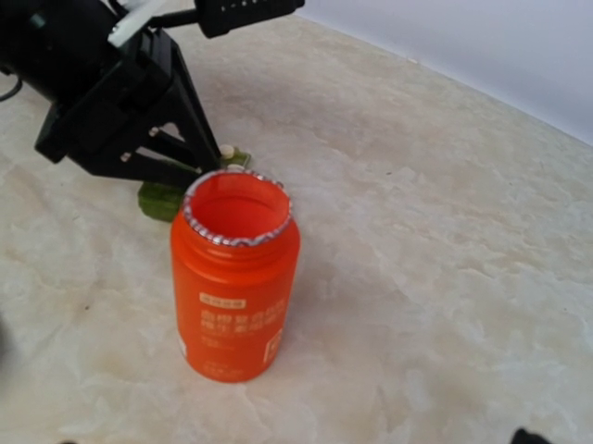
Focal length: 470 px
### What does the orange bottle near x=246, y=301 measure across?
4.8 centimetres

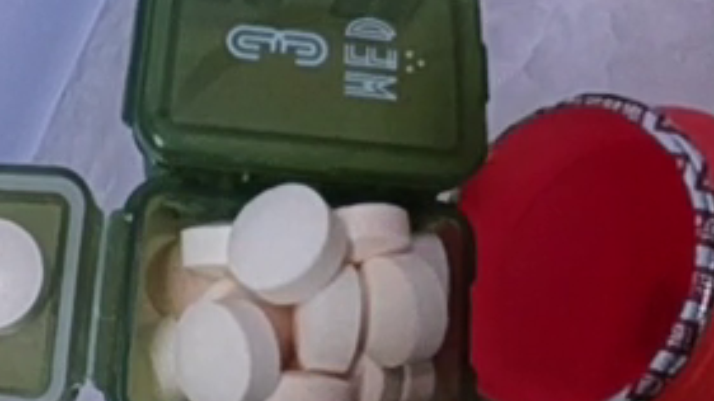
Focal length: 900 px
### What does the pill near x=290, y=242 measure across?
1.2 centimetres

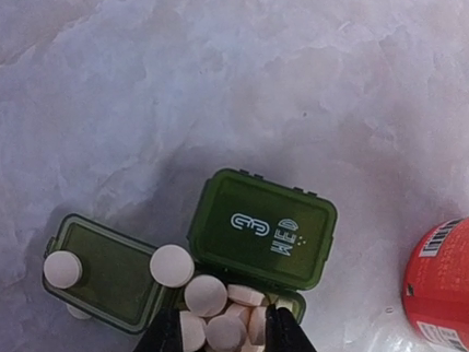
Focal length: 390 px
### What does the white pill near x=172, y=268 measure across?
1.2 centimetres

